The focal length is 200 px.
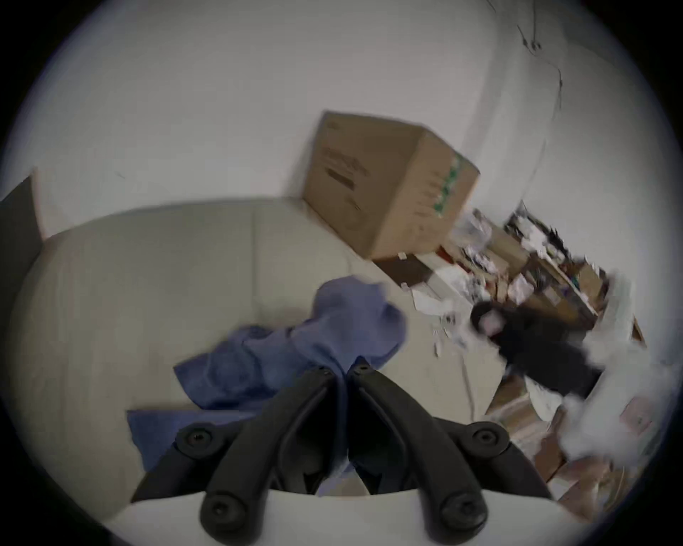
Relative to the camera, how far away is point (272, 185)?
0.928m

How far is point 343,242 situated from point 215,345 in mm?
591

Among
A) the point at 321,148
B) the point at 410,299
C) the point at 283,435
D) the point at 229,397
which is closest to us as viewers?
the point at 283,435

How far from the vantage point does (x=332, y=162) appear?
79.0 cm

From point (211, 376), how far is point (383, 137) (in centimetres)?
76.0

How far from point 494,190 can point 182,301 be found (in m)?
2.801

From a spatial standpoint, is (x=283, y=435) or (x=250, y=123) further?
(x=250, y=123)

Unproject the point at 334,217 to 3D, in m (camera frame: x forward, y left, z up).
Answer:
(0.826, 0.029, 0.239)

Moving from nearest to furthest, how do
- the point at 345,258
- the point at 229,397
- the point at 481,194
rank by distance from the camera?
the point at 229,397
the point at 345,258
the point at 481,194

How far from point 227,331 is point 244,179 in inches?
30.27

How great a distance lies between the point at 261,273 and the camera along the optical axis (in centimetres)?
51.5

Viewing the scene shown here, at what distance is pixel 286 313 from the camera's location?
0.438 m

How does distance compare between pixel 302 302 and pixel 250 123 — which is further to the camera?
pixel 250 123

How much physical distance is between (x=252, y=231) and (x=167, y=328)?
1.489 feet

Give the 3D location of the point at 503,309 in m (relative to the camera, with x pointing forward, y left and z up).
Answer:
(0.134, -0.136, -0.030)

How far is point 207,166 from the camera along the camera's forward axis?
676mm

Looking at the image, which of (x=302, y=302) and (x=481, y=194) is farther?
(x=481, y=194)

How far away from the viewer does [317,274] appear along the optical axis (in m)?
0.582

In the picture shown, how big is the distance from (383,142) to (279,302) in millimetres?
581

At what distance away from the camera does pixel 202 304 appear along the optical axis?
380 mm

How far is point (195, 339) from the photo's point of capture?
0.313 m

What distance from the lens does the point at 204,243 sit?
538mm

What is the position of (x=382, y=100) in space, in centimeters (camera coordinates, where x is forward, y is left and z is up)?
(86.5, -23.5, 100.0)
